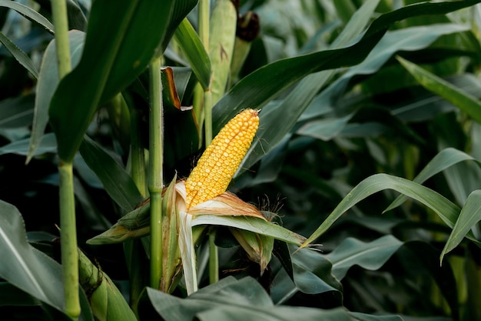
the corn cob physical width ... 5.3 centimeters
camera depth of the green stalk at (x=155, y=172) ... 105.4 centimeters
